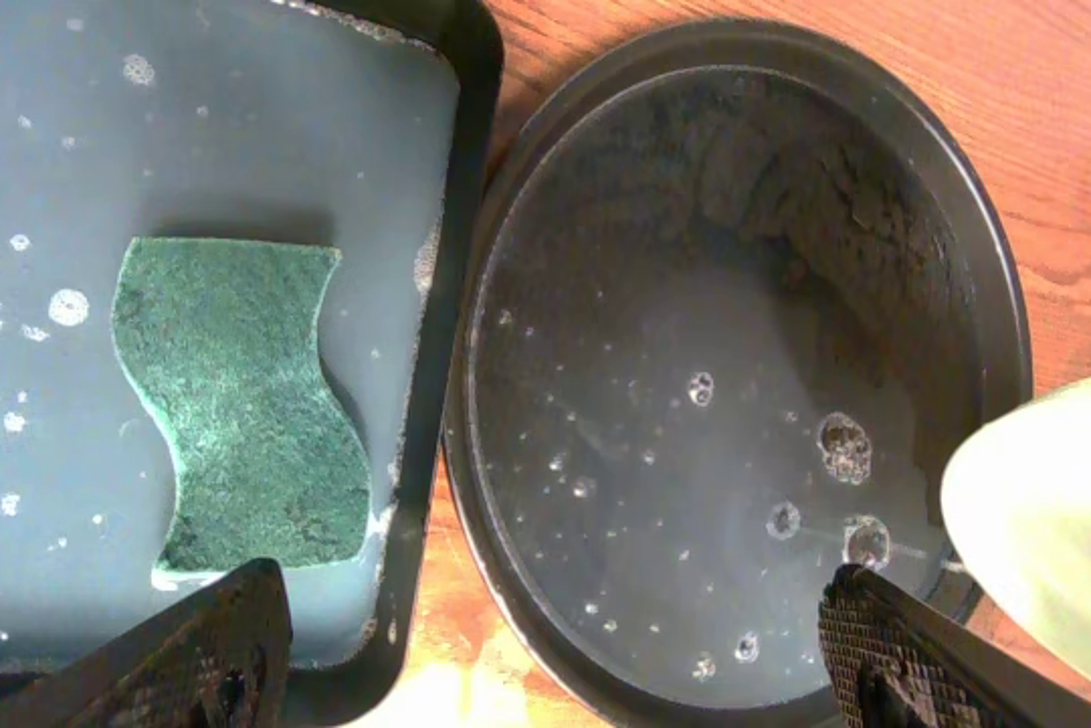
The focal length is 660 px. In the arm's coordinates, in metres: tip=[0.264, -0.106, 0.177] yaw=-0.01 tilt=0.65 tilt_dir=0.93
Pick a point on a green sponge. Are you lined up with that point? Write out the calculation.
Green sponge: at (239, 407)
Spot straight below the gripper: (365, 470)
Offset right in the picture ≈ -0.047 m
Offset up in the picture ≈ 0.026 m
Picture right, in the arm's axes = (cos(yaw), sin(yaw)) = (cos(-0.01), sin(-0.01)) = (1.000, -0.010)
Picture up, in the arm's axes = (-sin(yaw), cos(yaw)) = (0.010, 1.000)
Move = offset right × picture right + offset up × picture up = -0.047 × (1.000, -0.010) + 0.026 × (0.010, 1.000) = (-0.047, 0.026) m
Goal = tip + move = (0.264, -0.106) + (-0.047, 0.026) = (0.217, -0.080) m
Length of the move = √((-0.047)² + 0.026²) = 0.054 m
Lined up (within 0.02 m)? 0.054 ≥ 0.02, so no
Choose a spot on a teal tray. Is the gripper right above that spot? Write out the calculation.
Teal tray: at (27, 122)
Spot straight below the gripper: (365, 470)
Offset right in the picture ≈ -0.116 m
Offset up in the picture ≈ 0.122 m
Picture right, in the arm's axes = (cos(yaw), sin(yaw)) = (cos(-0.01), sin(-0.01)) = (1.000, -0.010)
Picture up, in the arm's axes = (-sin(yaw), cos(yaw)) = (0.010, 1.000)
Move = offset right × picture right + offset up × picture up = -0.116 × (1.000, -0.010) + 0.122 × (0.010, 1.000) = (-0.115, 0.123) m
Goal = tip + move = (0.264, -0.106) + (-0.115, 0.123) = (0.149, 0.017) m
Length of the move = √((-0.115)² + 0.123²) = 0.168 m
Lined up (within 0.02 m)? 0.168 ≥ 0.02, so no
